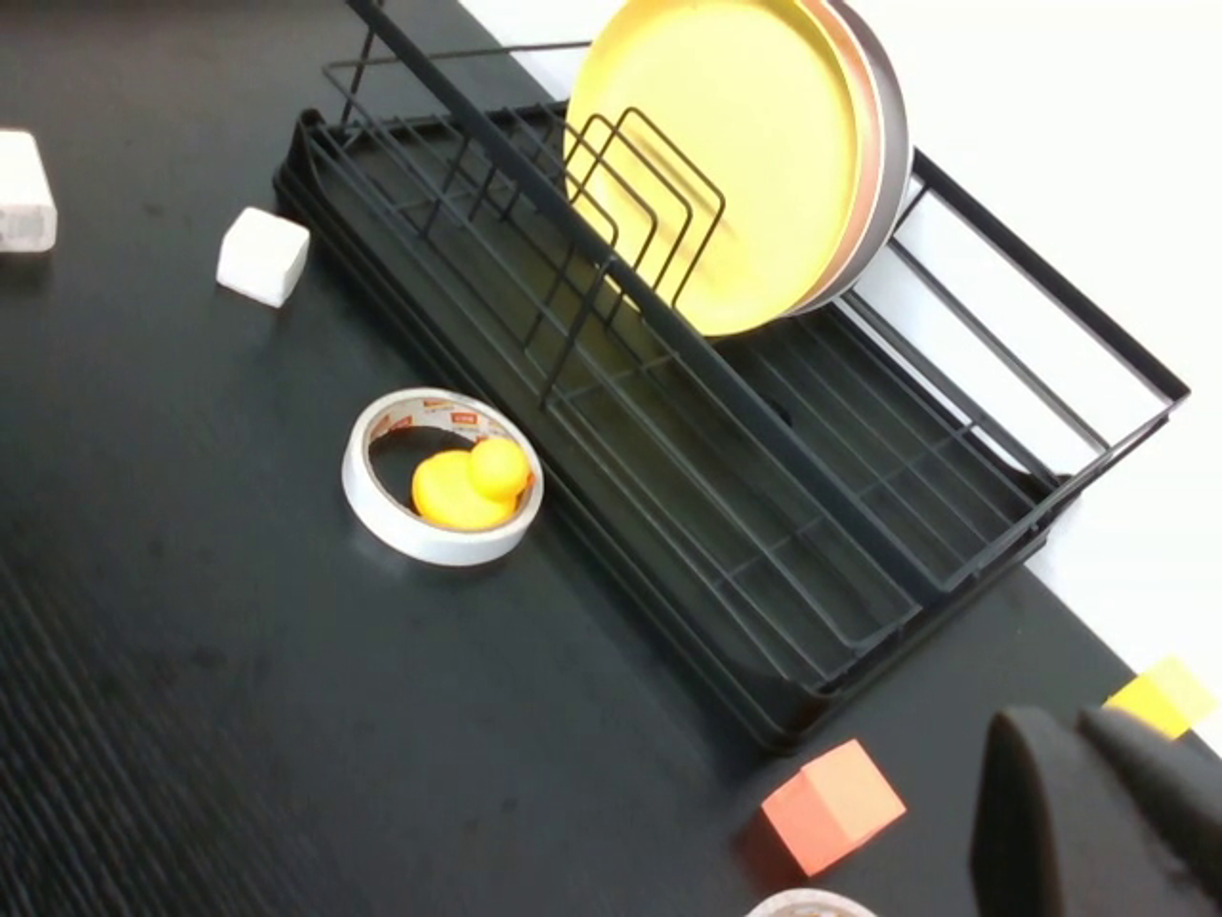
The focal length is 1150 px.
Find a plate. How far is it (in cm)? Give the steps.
Position in the image: (736, 134)
Edges: (568, 168), (860, 168)
Span in pixels = 860 − 568 = 292 px
Real span ≈ 17.1 cm
Distance from the camera = focal length × real span ÷ span in pixels = 1150 × 17.1 ÷ 292 = 67.3 cm
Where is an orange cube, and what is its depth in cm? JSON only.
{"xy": [831, 805], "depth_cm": 49.1}
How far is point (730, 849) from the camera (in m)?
0.50
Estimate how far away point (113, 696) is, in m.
0.42
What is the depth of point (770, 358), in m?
0.72
